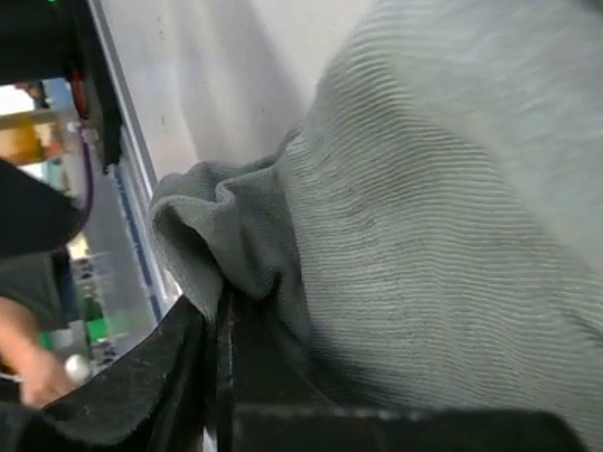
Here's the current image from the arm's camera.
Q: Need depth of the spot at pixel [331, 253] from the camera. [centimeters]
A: Approximately 10.8 centimeters.
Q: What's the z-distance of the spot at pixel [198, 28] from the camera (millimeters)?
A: Roughly 180 millimeters from the viewpoint.
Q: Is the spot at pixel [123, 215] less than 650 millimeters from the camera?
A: yes
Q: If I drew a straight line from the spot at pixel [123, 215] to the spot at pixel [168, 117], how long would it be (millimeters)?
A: I get 150 millimeters.
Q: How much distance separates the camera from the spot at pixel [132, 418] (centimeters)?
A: It's roughly 6.7 centimeters from the lens.
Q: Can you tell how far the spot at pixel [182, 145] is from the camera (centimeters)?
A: I'd say 22.7 centimeters.
